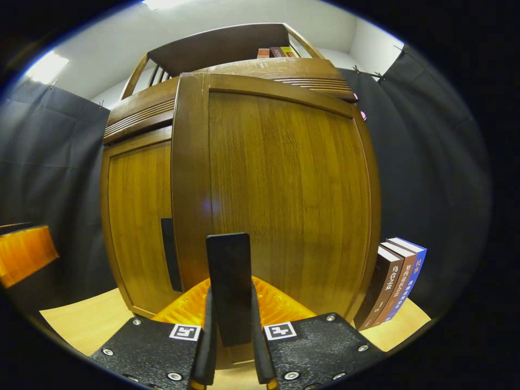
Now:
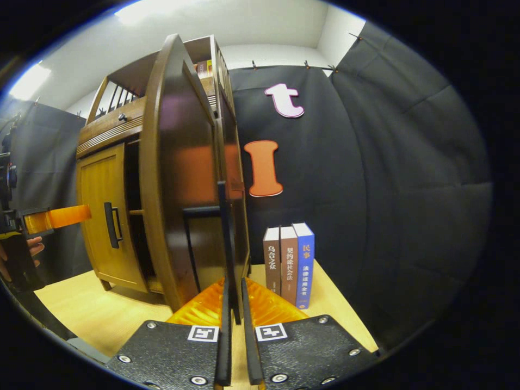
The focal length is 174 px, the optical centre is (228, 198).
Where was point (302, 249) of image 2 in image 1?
[415, 265]
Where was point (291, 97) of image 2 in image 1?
hidden
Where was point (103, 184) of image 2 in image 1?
[156, 181]
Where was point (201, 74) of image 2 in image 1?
[278, 58]
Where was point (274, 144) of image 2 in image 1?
hidden
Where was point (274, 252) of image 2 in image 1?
[397, 272]
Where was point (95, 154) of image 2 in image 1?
[142, 135]
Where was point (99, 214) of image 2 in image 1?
[146, 229]
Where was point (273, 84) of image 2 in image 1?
hidden
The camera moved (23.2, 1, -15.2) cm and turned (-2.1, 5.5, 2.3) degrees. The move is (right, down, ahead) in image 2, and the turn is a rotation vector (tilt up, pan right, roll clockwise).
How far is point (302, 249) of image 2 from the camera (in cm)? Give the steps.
Same point in image 1: (415, 265)
Lens distortion: too large to triangulate
Estimated depth ≈ 36.8 cm
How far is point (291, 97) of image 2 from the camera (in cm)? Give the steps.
Same point in image 1: hidden, so can't triangulate
Estimated depth ≈ 80.1 cm
